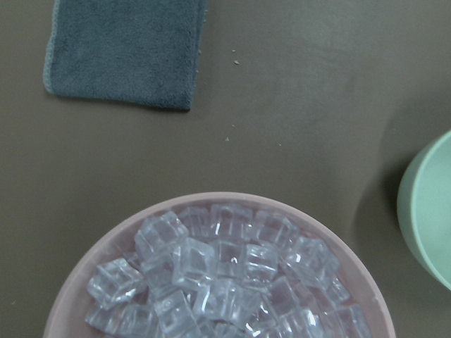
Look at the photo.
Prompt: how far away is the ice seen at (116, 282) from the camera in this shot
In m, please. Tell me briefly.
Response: The distance from the camera to the ice seen at (116, 282) is 0.195 m.

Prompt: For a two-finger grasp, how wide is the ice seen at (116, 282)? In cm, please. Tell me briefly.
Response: In reality, the ice seen at (116, 282) is 2.9 cm wide.

